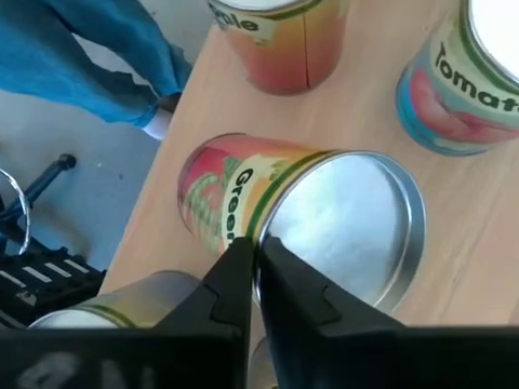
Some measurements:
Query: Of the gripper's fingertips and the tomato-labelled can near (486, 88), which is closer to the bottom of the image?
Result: The gripper's fingertips are nearer the bottom of the image than the tomato-labelled can near (486, 88).
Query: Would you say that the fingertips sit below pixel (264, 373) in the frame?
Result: No.
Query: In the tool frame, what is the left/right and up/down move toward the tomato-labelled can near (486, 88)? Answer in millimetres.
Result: It's 78 millimetres to the right and 47 millimetres up.
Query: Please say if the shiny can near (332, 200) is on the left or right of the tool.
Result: Right.
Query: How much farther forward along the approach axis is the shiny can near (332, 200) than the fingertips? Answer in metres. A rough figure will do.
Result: The shiny can near (332, 200): 0.02 metres.
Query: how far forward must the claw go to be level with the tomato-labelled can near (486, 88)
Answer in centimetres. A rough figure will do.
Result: I'd say 3 centimetres.
